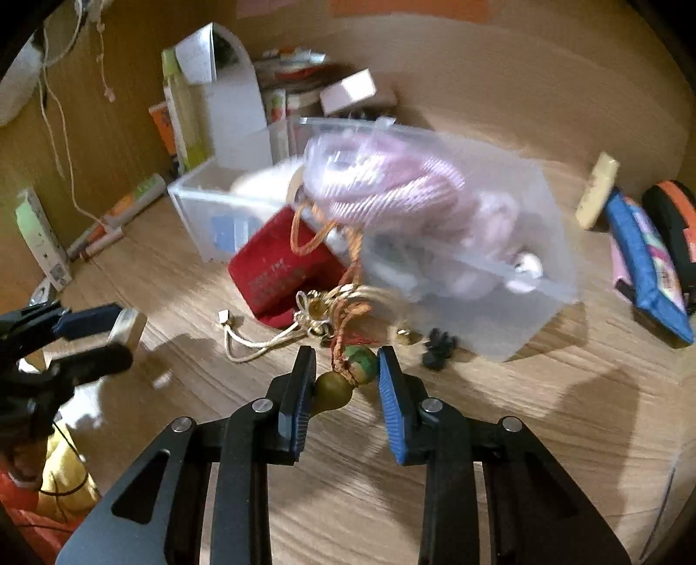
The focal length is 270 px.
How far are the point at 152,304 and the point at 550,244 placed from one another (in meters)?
0.295

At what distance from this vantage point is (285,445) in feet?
0.213

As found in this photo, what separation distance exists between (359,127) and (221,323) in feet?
0.681

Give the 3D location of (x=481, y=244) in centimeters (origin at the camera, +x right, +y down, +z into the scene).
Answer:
(5.8, -1.9, 10.2)

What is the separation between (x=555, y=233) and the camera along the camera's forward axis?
0.382ft

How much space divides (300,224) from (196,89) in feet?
1.108

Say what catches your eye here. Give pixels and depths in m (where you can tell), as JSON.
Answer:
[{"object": "orange braided cord", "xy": [348, 278]}, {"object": "olive bead", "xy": [332, 391], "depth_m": 0.107}, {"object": "clear plastic bin", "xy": [522, 278]}, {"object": "blue case", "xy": [648, 270]}, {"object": "green-and-orange bead", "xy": [362, 365], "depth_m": 0.116}, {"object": "red pouch", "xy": [279, 270], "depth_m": 0.143}]

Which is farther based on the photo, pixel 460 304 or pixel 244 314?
pixel 244 314

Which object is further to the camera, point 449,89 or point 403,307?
point 449,89

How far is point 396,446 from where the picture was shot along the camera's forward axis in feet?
0.235

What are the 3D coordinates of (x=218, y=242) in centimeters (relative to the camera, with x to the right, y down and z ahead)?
(-9.6, -3.7, 18.9)

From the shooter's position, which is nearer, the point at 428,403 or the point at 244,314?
the point at 428,403

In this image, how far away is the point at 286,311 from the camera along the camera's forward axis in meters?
0.161

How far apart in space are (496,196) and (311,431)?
148 millimetres

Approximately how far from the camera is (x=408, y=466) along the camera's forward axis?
0.368ft

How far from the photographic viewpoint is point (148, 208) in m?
0.305

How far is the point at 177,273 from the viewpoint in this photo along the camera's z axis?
0.690 feet

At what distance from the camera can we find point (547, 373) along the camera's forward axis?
0.133 metres
